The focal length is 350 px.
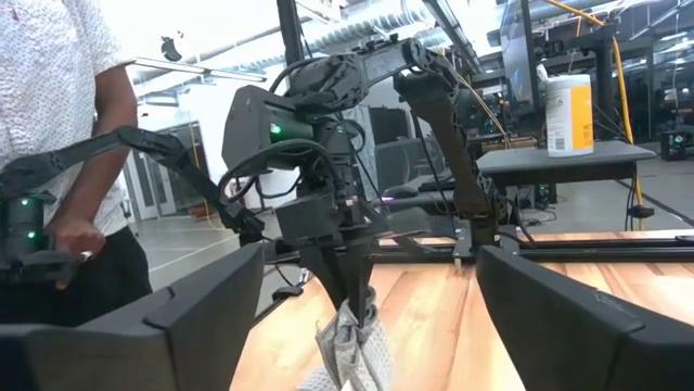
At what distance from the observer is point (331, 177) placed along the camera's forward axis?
1.083ft

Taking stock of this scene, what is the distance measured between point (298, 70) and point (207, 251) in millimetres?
3918

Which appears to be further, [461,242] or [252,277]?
[461,242]

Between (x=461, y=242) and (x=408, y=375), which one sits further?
(x=461, y=242)

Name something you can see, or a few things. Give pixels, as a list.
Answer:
- person (60,130)

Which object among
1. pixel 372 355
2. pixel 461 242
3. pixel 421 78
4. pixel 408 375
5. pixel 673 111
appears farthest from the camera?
pixel 673 111

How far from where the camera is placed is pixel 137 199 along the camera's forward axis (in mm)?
4849

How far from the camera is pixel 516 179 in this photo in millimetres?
997

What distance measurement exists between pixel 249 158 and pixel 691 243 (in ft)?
2.504

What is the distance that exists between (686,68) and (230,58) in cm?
541.9

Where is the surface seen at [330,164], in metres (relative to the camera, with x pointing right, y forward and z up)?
(-0.012, 0.329, 0.031)

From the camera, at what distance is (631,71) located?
4172 millimetres

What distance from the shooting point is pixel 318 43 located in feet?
13.862

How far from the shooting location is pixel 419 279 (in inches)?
27.00

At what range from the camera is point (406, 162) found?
8.076 feet

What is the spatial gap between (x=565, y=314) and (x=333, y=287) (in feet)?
0.910

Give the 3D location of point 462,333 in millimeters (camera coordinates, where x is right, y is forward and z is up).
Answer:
(164, 486, -186)

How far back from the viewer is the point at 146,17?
12.746 feet
